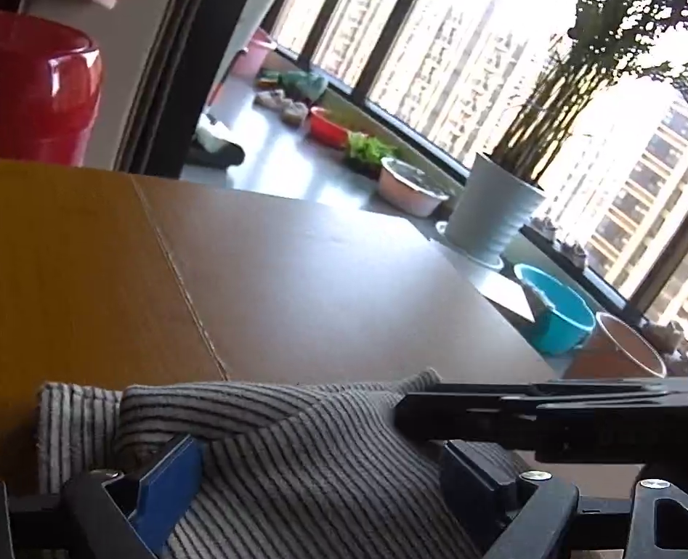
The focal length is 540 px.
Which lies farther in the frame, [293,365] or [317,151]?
[317,151]

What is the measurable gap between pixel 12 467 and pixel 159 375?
0.078 m

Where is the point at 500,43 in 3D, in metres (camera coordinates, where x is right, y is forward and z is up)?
(0.789, 2.478, 1.194)

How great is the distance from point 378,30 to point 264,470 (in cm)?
333.6

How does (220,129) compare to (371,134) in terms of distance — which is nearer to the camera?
(220,129)

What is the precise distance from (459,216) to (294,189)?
644 millimetres

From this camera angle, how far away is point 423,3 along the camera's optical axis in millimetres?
2815

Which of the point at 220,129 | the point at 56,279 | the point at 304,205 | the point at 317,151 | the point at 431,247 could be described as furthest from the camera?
the point at 317,151

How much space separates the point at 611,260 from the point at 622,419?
2144mm

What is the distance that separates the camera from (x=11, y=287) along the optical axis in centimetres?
21.1

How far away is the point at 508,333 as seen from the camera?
41.1 centimetres

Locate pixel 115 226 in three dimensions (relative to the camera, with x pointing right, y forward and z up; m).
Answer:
(-0.130, 0.290, 0.032)

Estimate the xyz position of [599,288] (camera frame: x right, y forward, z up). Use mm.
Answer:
(1015, 2001, -22)

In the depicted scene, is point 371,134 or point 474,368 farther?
point 371,134

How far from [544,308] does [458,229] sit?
52.7 centimetres

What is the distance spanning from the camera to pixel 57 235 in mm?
257

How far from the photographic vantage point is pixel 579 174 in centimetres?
212.1

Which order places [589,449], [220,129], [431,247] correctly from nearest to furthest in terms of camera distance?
[589,449] < [431,247] < [220,129]

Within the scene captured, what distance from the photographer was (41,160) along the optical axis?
492mm

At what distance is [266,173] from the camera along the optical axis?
2.057m

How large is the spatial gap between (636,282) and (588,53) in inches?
35.86

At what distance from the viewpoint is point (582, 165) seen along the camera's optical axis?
210.8 cm

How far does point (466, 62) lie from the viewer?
264.0 centimetres
